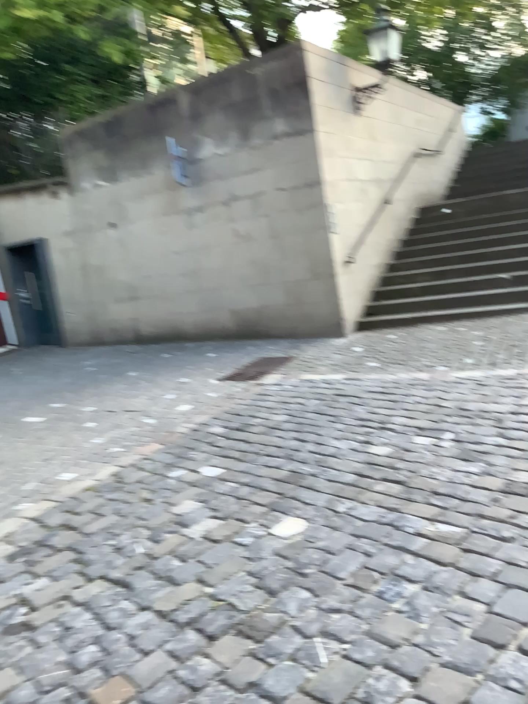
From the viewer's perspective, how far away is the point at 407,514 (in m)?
2.62

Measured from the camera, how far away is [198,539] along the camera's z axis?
2.73 m

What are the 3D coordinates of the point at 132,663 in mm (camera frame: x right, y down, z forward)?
(-438, 1066, 1963)

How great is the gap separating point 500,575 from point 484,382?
8.28ft

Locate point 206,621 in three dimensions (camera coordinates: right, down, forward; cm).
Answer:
(-20, 100, 211)

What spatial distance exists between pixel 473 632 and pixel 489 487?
103 centimetres

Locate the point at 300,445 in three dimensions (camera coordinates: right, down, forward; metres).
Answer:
(0.24, 0.65, 3.77)

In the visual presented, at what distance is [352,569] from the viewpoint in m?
2.28

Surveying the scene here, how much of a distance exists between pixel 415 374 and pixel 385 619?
3.21m

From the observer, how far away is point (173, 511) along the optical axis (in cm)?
308

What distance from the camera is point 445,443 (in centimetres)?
337

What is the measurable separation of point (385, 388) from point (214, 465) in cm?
168

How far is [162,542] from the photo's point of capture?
109 inches

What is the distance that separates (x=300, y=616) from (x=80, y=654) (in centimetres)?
78

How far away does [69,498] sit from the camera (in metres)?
3.52

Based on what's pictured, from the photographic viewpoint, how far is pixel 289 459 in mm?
3576

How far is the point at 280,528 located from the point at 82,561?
0.93 m

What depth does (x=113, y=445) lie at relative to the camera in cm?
439
